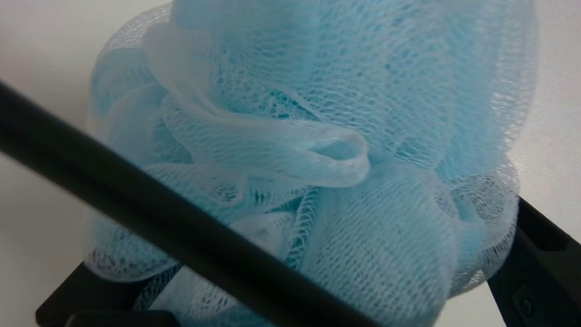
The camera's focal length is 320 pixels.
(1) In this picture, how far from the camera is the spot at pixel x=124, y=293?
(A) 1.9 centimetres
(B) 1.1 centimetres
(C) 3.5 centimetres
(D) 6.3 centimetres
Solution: D
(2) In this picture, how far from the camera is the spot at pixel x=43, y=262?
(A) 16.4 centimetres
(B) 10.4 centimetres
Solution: A
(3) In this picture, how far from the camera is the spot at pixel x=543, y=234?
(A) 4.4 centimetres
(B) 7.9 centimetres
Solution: B
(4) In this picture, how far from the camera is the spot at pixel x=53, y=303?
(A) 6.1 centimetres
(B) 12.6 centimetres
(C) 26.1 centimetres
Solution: A
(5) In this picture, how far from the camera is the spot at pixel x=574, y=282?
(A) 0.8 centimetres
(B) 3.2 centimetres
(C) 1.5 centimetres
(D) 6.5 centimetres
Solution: D
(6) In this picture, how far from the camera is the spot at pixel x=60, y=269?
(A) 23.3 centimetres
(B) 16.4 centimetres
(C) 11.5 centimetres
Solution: B
